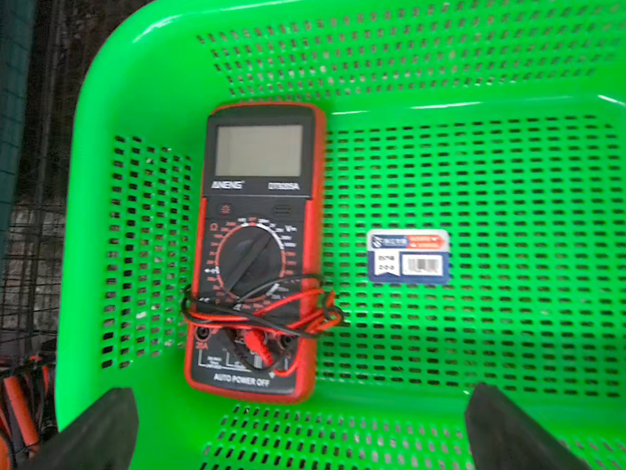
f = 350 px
Which one is closer to the fingertips here, the basket at (x=534, y=273) or the red multimeter at (x=259, y=252)?
A: the basket
B: the red multimeter
B

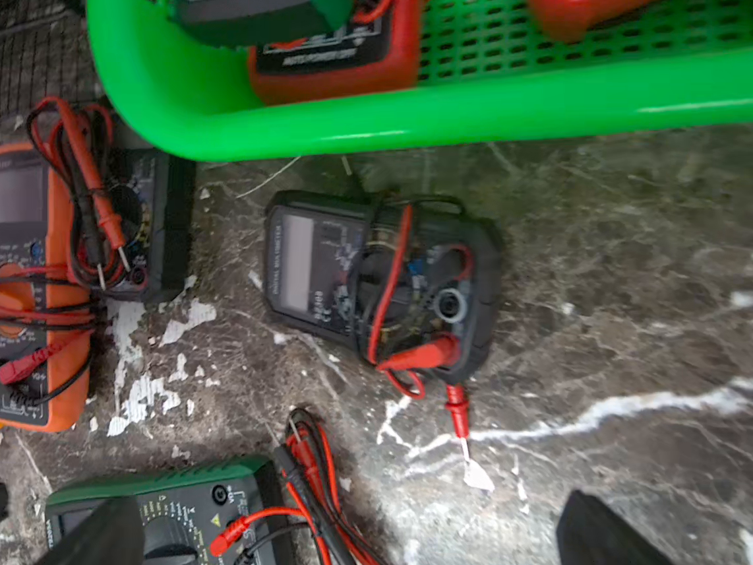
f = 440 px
Which one is closer to the fingertips here, the green multimeter at (x=188, y=550) or the green basket at (x=473, y=111)?
A: the green multimeter
B: the green basket
B

